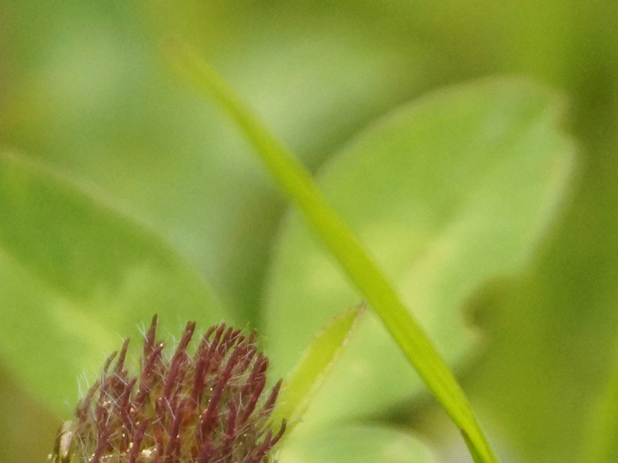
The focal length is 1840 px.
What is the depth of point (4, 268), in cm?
10.5
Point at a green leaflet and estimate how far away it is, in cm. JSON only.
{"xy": [422, 231], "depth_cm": 11.3}
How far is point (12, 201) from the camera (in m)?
0.105
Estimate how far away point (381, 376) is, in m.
0.110
